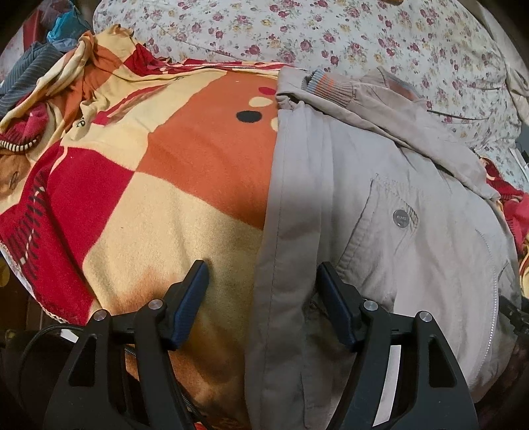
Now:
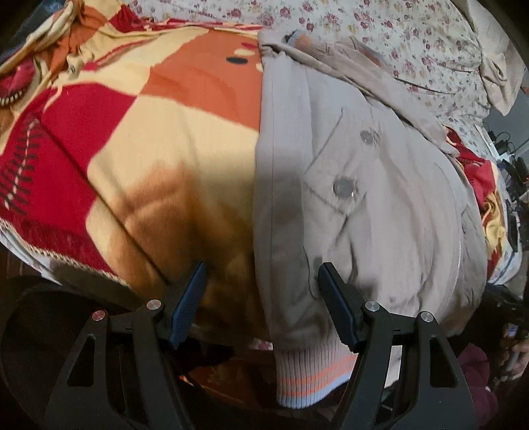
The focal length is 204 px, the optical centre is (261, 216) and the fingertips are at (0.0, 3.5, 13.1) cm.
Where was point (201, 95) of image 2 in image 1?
[200, 174]
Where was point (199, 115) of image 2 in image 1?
[195, 207]
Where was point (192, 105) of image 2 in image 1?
[189, 189]
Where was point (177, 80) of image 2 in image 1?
[176, 153]
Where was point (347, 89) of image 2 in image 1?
[380, 145]
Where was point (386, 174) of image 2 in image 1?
[421, 266]
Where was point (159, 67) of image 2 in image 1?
[160, 132]
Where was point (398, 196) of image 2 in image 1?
[430, 291]
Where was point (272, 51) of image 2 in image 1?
[289, 101]
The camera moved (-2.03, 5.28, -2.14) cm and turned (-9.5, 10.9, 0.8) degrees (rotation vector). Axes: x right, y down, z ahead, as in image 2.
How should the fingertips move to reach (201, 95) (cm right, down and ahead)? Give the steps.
Same point in image 1: (200, 174)
Lens distortion: too large to triangulate
Depth ~ 15.1 cm
Right of the camera ~ -5.3 cm
Down from the camera ~ -10.6 cm
From the fingertips = (right, down, depth) - fingertips = (-5.3, -10.6, 15.1) - (0.0, 3.5, 13.1) = (-5.3, -14.1, 2.0) cm
Would closing now pinch that exact spot? no
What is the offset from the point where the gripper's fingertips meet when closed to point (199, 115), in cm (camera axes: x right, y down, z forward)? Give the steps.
Same point in image 1: (195, 207)
Lens distortion: too large to triangulate
Depth ~ 14.2 cm
Right of the camera ~ -4.9 cm
Down from the camera ~ -8.0 cm
From the fingertips = (right, down, depth) - fingertips = (-4.9, -8.0, 14.2) - (0.0, 3.5, 13.1) = (-4.9, -11.5, 1.1) cm
Would closing now pinch that exact spot? no
